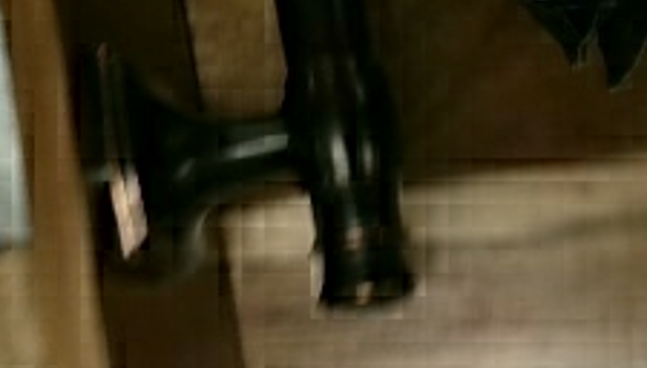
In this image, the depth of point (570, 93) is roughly 11 in.
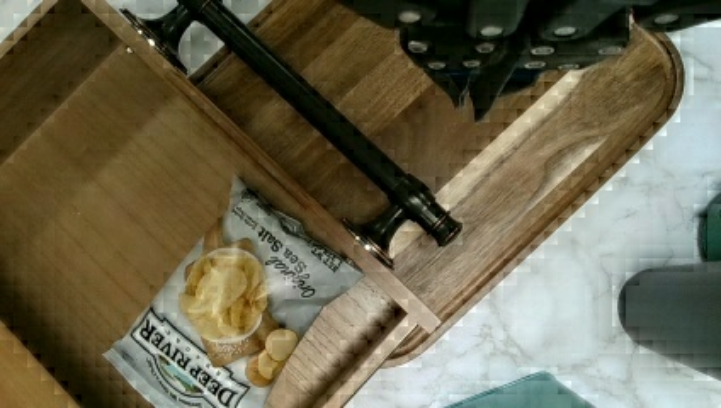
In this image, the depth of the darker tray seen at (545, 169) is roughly 18 in.
